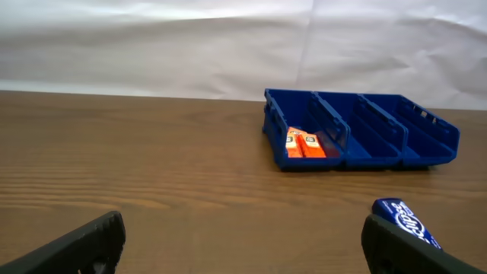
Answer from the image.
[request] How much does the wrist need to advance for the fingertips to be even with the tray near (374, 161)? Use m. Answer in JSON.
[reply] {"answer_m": 0.272}
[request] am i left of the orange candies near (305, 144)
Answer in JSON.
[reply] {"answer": true}
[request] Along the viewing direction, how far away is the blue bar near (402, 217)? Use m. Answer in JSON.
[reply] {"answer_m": 0.297}
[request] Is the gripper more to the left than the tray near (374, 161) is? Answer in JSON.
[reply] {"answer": true}
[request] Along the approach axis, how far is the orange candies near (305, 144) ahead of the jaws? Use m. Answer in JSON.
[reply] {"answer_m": 0.298}
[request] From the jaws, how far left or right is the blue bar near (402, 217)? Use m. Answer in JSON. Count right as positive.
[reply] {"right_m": 0.190}
